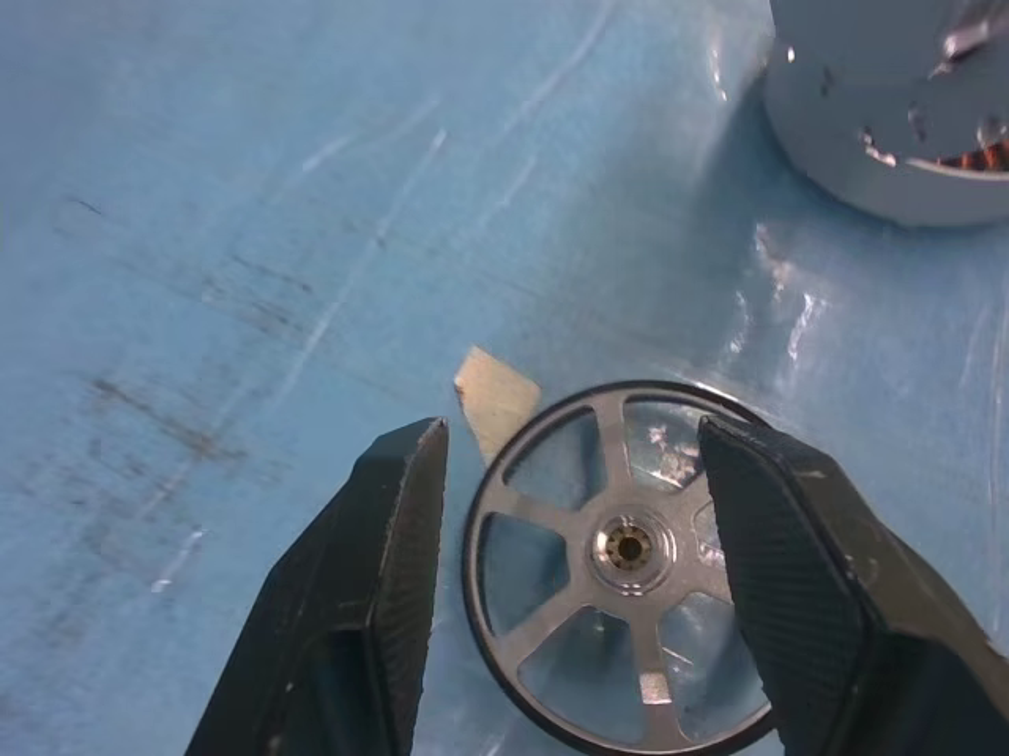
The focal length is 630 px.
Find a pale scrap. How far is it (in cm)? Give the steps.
Location: (494, 394)
Edge pixels: (456, 373), (517, 430)
Span in pixels = sqrt((517 - 456)^2 + (430 - 373)^2) = 83 px
Physical span: about 2.5 cm
Depth = focal length * physical span / span in pixels = 630 * 2.5 / 83 = 19.0 cm
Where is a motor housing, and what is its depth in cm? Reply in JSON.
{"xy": [901, 111], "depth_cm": 14.0}
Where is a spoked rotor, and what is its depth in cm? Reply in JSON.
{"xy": [626, 552], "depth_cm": 15.9}
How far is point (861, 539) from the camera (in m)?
0.07
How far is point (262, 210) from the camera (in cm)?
21.0
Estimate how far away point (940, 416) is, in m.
0.17
